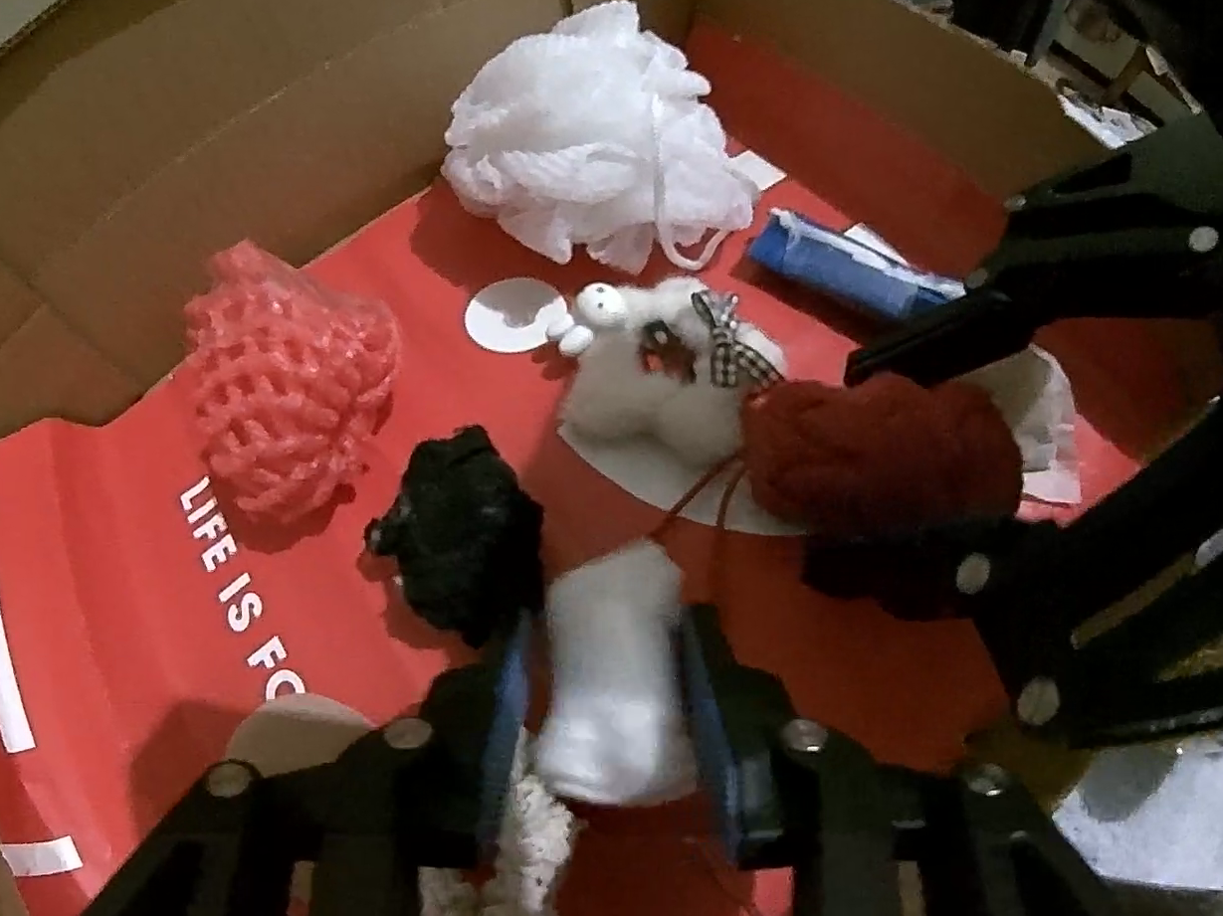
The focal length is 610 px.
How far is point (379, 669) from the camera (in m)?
0.139
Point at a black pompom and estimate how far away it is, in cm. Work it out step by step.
Position in the image: (461, 528)
Edges: (401, 581), (526, 493)
Apparent span = √((526 − 401)² + (581 − 493)²) = 153 px
Actual span ≈ 3.2 cm
Distance = focal length × actual span / apparent span = 610 × 3.2 / 153 = 12.8 cm
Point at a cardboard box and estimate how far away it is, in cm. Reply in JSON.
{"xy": [262, 75], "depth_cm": 13.3}
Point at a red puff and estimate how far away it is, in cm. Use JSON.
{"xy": [881, 456], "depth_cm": 12.4}
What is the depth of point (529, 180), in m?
0.148
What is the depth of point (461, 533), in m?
0.119
